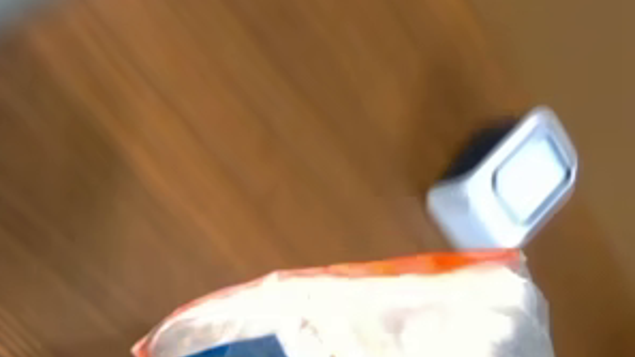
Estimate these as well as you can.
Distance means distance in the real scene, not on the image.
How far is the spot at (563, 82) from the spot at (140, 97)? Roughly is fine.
44 cm.
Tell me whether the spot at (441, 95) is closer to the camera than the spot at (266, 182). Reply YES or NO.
NO.
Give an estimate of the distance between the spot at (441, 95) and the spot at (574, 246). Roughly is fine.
27 cm.
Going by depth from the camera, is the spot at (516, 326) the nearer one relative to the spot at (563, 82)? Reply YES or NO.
YES.
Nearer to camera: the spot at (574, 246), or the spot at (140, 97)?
The spot at (140, 97).
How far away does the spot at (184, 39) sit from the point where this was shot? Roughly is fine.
51 cm.
